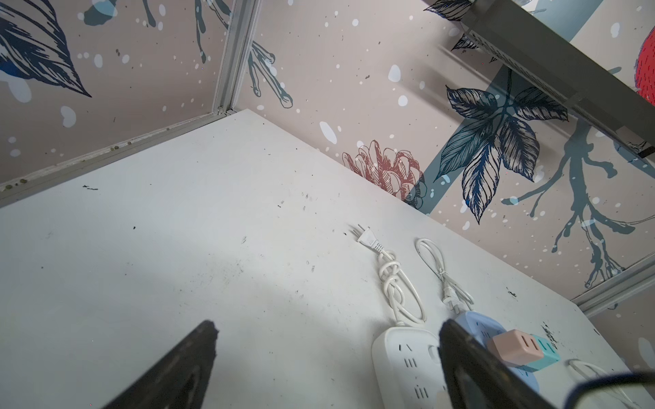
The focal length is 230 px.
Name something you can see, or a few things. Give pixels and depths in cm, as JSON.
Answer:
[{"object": "two-pin plug", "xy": [367, 237], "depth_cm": 39.9}, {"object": "pink plug", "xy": [515, 348], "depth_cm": 29.0}, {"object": "blue power strip", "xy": [475, 324], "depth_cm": 35.0}, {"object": "white power strip", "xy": [408, 361], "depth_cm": 24.8}, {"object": "teal plug", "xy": [548, 353], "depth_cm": 30.2}]

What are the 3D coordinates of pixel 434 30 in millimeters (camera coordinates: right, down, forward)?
(232, -338, 493)

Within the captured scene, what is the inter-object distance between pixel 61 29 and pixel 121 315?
29.3 cm

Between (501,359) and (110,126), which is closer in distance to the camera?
(501,359)

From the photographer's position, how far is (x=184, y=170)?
1.103 feet

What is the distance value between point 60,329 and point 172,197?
15.6cm

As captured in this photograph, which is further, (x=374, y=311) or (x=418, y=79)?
(x=418, y=79)

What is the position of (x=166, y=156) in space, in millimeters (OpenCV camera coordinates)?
(-235, -58, 338)

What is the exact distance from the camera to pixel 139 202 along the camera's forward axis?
266mm

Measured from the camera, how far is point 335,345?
9.99 inches

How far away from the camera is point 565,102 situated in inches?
15.03

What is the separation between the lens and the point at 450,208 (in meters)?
0.668

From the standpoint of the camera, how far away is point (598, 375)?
0.468m

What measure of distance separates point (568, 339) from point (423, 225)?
38.7 centimetres

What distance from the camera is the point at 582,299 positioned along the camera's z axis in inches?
28.40

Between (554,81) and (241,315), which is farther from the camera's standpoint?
(554,81)

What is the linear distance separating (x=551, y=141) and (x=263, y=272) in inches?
28.10

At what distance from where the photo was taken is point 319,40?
52.9 cm
